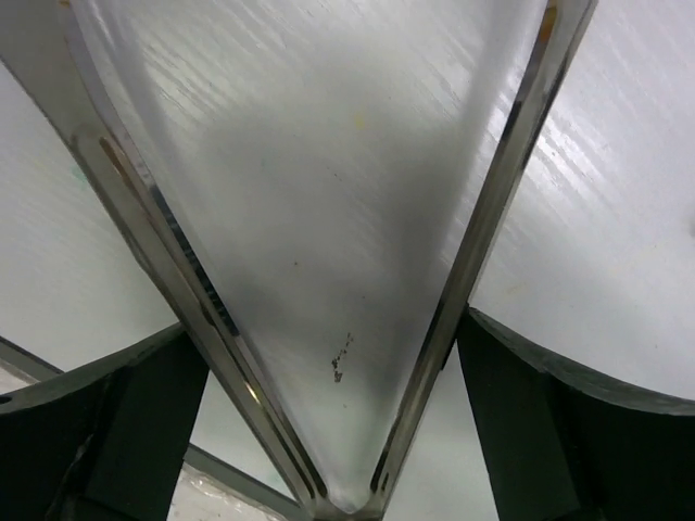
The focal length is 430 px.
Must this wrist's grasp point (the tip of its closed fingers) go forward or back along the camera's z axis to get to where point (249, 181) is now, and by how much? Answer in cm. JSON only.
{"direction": "back", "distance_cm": 2.2}

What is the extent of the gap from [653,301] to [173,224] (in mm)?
160

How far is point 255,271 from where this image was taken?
0.460 feet

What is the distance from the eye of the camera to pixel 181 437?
115 mm

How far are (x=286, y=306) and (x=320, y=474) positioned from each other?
8.3cm

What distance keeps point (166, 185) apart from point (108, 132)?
0.020 m

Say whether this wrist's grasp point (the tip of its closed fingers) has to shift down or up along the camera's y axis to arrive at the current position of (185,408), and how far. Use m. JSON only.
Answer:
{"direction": "down", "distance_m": 0.020}

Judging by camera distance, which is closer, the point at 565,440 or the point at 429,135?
the point at 565,440

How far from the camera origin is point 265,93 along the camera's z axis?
11.7 centimetres

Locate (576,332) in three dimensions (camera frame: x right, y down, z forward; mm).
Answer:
(80, 24, 150)

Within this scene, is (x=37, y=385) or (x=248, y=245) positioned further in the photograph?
(x=248, y=245)

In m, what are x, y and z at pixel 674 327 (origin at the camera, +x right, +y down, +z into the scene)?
(0.114, 0.022, 0.149)

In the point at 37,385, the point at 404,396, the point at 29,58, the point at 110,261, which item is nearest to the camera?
the point at 37,385

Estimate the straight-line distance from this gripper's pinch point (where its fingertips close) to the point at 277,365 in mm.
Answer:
28

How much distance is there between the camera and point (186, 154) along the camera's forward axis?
0.123 meters

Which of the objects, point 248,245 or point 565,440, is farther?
point 248,245

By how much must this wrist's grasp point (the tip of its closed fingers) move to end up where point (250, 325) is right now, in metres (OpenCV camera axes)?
(-0.029, 0.002, -0.001)

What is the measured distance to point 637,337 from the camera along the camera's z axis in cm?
15.1

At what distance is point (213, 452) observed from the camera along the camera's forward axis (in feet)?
0.578

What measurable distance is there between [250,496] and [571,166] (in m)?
0.183

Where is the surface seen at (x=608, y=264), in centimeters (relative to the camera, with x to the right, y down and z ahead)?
(8.4, 0.0, 13.9)

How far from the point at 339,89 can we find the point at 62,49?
0.071 metres

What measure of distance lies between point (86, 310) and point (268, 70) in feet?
0.336

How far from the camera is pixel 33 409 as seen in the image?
0.068 metres

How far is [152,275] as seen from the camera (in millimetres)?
140

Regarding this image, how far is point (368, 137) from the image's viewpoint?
0.122 meters

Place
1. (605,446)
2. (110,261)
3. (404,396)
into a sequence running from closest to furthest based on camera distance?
(605,446) → (110,261) → (404,396)
